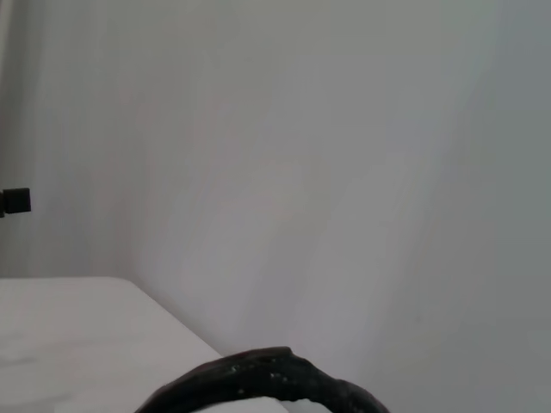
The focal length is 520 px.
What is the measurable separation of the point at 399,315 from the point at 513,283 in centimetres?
10.1

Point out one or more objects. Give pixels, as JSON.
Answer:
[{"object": "handle", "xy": [259, 382]}]

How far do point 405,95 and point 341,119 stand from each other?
0.232 ft

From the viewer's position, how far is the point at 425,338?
431 millimetres

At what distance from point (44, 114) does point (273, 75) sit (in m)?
0.667

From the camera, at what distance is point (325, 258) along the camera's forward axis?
1.669 ft

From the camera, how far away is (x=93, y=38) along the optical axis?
0.902m

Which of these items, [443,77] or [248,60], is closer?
[443,77]

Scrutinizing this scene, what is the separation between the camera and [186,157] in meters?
0.686

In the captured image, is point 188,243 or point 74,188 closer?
point 188,243

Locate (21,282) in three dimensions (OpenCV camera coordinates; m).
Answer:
(-0.339, 0.098, 0.687)

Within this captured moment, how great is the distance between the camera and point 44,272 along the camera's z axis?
1002 millimetres

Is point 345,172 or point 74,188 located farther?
point 74,188

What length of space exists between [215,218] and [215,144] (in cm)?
9.1

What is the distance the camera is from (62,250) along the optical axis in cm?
95.0

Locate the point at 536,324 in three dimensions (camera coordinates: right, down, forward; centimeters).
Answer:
(18.1, 8.3, 37.3)

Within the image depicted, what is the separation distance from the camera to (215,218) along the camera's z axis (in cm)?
63.6

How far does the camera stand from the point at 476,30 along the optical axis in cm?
41.2
